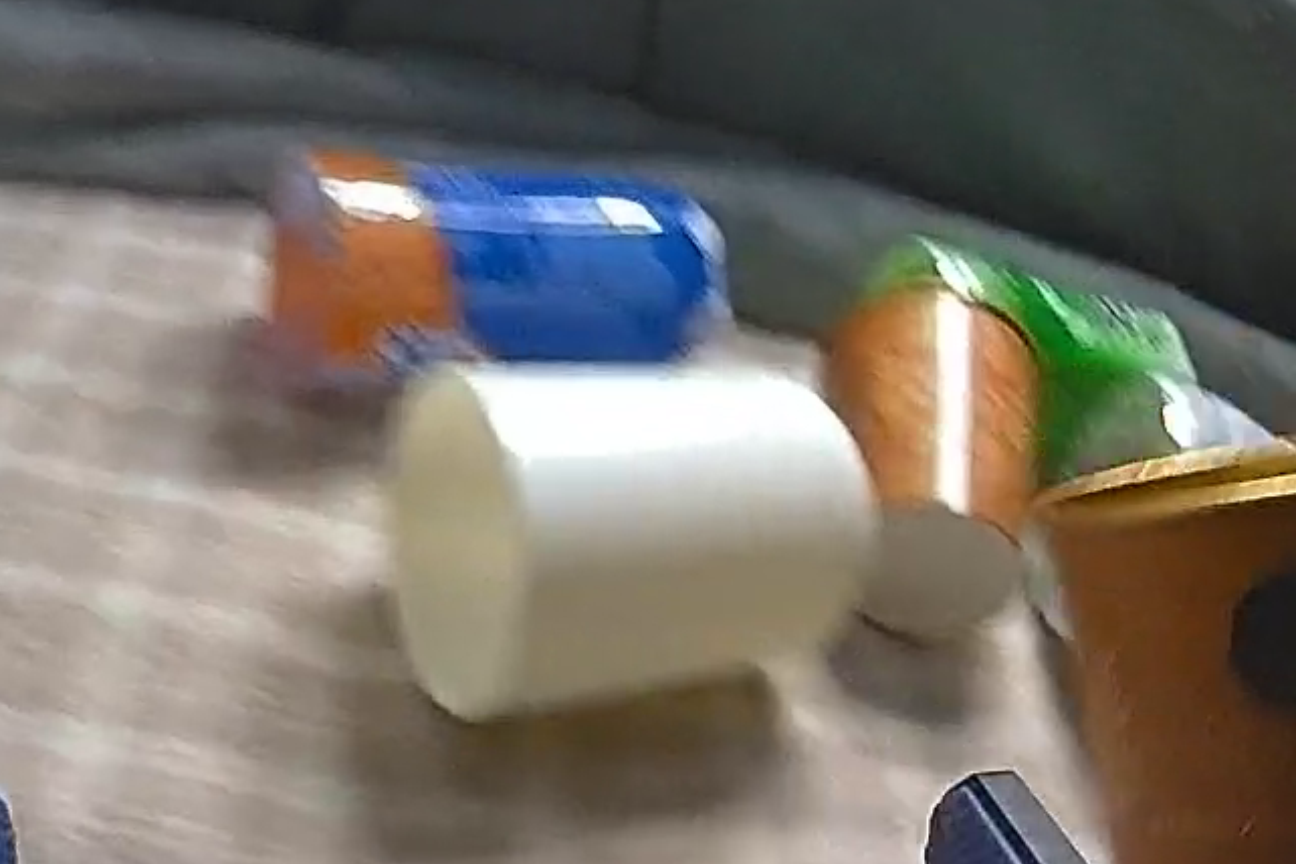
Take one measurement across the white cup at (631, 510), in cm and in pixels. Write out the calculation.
Physical size ≈ 6.8 cm
Edges: (631, 370), (631, 695)
Size in the image = 695 - 370 = 325 px
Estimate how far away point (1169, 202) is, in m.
0.451
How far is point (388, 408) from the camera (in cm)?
34.8
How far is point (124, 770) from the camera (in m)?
0.235
